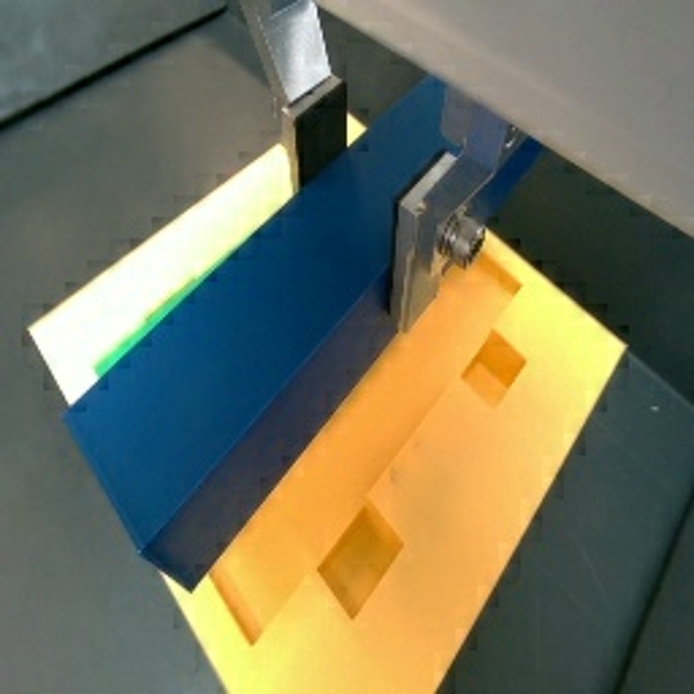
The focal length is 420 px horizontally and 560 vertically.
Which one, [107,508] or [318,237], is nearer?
[318,237]

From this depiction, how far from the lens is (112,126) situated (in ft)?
1.25

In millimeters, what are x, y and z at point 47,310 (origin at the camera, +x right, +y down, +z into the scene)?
(-204, -19, 294)

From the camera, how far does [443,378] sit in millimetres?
231

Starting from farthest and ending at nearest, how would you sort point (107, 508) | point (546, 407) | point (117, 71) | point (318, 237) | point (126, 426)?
point (117, 71) → point (107, 508) → point (546, 407) → point (318, 237) → point (126, 426)

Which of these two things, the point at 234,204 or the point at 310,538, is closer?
the point at 310,538

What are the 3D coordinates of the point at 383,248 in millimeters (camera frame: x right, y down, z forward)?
(13, -22, 124)

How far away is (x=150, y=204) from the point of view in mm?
342

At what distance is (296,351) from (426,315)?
0.504 feet

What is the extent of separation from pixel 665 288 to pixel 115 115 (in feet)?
1.48

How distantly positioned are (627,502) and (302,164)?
244 mm

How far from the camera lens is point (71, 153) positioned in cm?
36.5

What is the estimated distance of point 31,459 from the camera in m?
0.25

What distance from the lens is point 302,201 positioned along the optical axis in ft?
0.44

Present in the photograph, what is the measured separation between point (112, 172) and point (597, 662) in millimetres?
423

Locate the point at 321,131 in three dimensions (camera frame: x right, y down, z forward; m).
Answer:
(-0.006, -0.051, 0.132)

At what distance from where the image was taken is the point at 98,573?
0.22 m

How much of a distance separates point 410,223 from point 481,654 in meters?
0.18

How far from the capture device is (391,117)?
15.2 cm

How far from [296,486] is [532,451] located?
115 mm

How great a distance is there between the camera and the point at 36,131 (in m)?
0.38

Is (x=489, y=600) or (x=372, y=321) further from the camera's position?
(x=489, y=600)

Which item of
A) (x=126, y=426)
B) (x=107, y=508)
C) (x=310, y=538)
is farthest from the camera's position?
(x=107, y=508)
